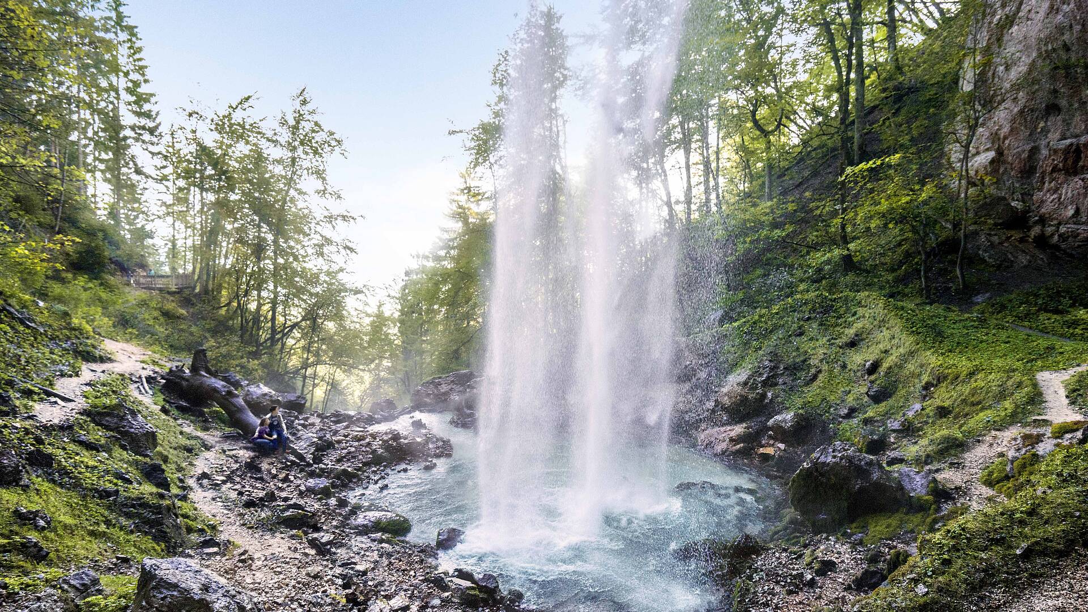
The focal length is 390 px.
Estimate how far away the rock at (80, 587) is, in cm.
320.5
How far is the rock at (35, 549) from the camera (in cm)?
326.4
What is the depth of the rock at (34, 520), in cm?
352.5
